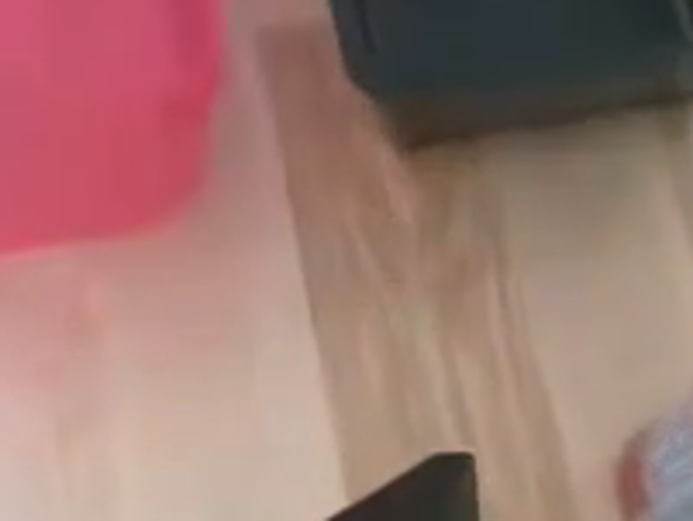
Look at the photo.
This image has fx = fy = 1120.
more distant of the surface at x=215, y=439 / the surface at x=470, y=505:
The surface at x=215, y=439
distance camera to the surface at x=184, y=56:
10.5 in
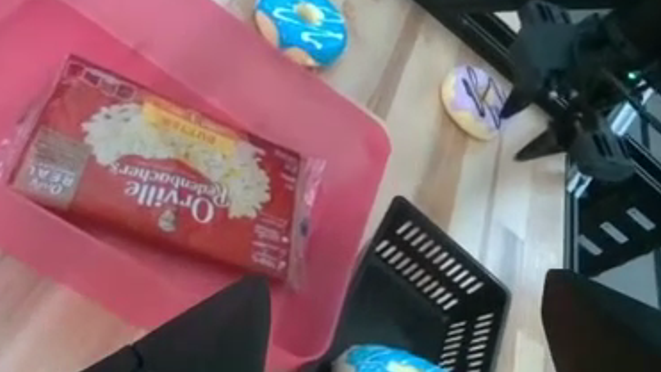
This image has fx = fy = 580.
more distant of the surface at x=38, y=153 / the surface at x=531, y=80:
The surface at x=531, y=80
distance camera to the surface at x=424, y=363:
12.8 in
